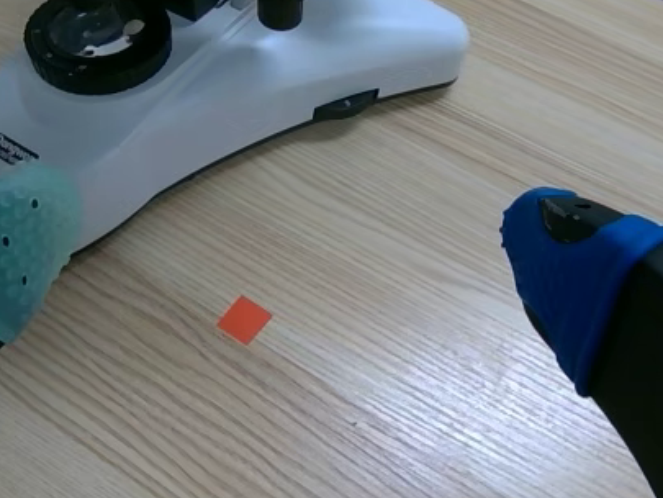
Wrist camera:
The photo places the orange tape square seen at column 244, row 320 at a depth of 12.1 in.
